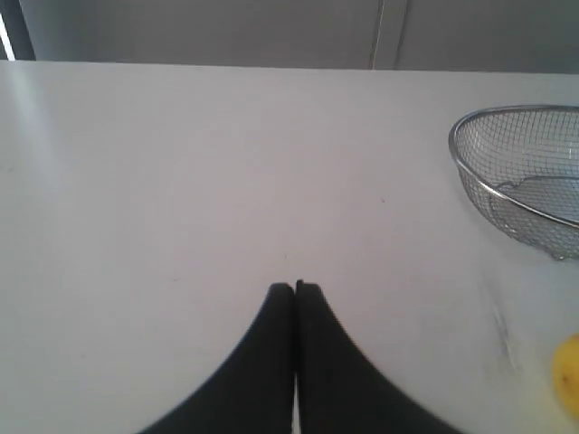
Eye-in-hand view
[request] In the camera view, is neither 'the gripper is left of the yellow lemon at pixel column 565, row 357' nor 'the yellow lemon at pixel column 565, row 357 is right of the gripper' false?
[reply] Yes.
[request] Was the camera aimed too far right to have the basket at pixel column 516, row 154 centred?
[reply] No.
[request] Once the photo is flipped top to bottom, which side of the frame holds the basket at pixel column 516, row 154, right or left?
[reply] Right.
